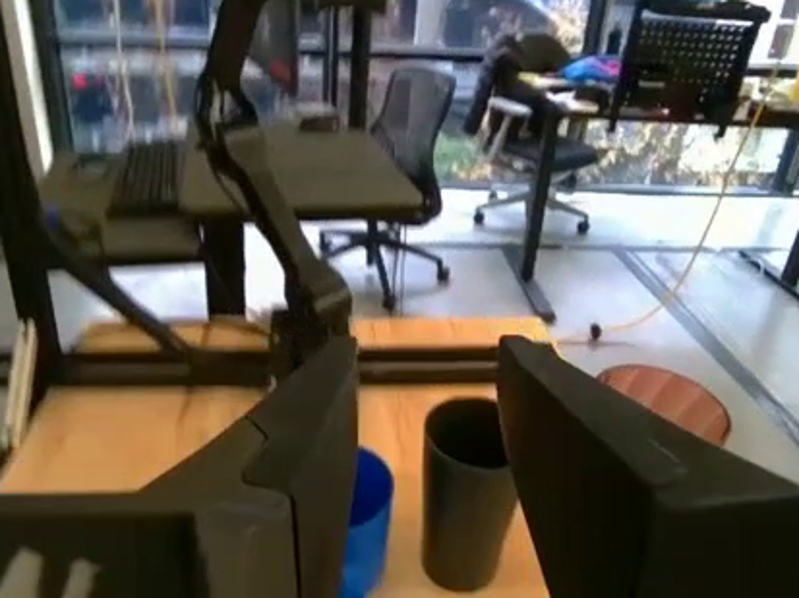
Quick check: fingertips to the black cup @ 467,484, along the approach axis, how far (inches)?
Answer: Approximately 9.2 in.
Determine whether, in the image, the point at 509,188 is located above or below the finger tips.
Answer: In the image, the point at 509,188 is above the finger tips.
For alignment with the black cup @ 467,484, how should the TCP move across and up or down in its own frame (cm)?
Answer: It's 4.8 cm right and 22.8 cm down in the gripper's frame.
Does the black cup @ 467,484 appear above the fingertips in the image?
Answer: No.
